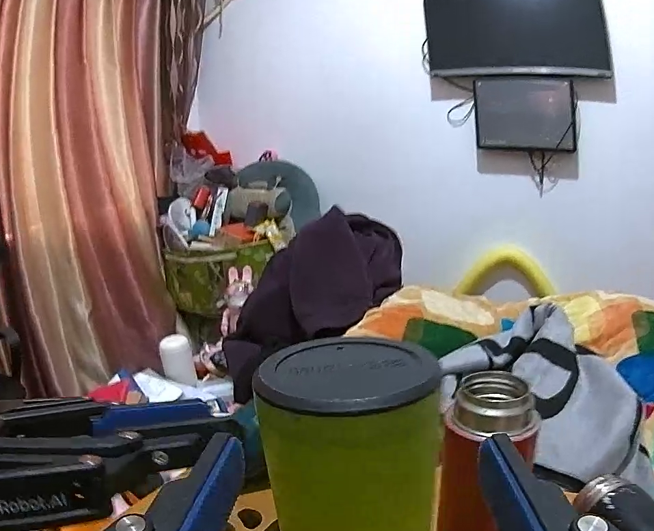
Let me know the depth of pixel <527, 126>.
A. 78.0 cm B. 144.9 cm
B
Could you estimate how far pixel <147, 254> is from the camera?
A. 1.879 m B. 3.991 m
A
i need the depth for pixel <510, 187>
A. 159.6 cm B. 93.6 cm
A
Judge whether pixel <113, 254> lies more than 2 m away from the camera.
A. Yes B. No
B
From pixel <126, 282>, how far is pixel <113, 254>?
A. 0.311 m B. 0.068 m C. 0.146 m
C
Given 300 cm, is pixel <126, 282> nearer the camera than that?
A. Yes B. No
A
